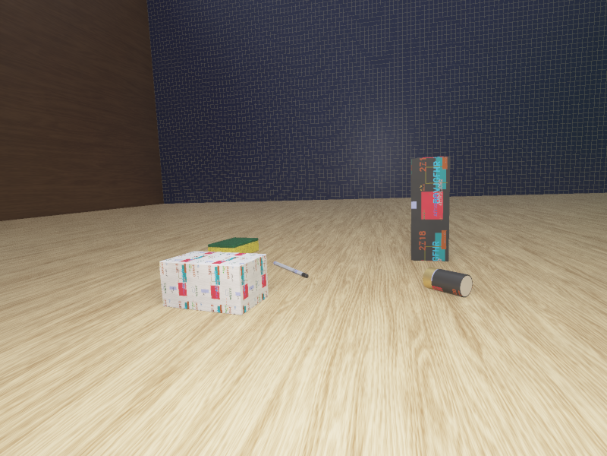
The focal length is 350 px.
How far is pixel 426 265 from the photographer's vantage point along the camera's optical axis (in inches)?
27.34

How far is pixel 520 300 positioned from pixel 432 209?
0.902ft

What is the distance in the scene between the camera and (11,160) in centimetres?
228.9

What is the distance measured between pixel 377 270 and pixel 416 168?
0.226 m

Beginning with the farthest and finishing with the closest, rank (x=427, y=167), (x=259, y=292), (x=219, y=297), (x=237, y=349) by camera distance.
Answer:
(x=427, y=167) > (x=259, y=292) > (x=219, y=297) > (x=237, y=349)

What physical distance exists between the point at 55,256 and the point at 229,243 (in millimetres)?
489

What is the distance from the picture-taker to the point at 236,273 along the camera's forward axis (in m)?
0.457

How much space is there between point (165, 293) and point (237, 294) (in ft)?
0.389

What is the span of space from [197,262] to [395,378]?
0.979 feet

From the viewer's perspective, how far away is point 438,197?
712 mm

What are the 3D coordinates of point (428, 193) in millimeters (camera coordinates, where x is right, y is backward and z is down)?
(252, -716, -70)

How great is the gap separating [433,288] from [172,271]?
1.249 feet

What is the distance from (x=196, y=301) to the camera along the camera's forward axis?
48.6cm

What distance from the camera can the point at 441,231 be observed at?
718 millimetres

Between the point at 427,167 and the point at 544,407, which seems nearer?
the point at 544,407

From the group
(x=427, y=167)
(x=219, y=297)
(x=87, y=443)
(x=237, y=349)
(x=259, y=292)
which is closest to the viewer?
(x=87, y=443)

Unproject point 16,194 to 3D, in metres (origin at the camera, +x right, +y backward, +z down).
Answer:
(-1.878, -2.315, -0.221)

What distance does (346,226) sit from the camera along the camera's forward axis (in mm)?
1335

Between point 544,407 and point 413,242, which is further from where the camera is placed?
point 413,242

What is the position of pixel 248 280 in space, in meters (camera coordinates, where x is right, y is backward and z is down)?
(-0.074, -0.478, 0.070)

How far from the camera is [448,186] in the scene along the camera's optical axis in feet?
2.308

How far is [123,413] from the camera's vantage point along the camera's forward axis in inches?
10.61
